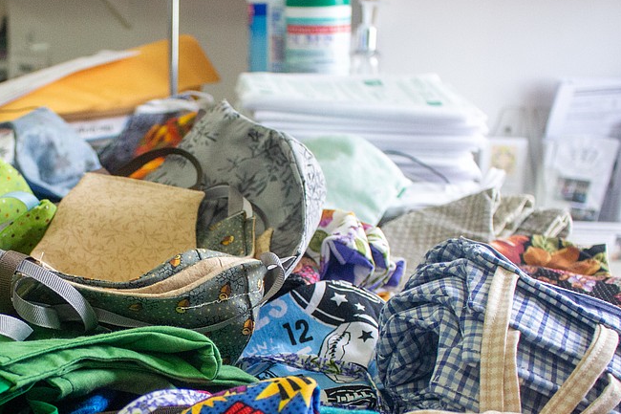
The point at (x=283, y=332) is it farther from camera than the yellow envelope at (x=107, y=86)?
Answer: no
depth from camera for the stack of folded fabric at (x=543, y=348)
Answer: roughly 630 mm
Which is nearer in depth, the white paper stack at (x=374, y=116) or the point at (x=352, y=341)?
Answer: the point at (x=352, y=341)
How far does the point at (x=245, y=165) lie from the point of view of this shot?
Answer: roughly 897 mm
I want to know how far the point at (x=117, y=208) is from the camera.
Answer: roughly 877 mm
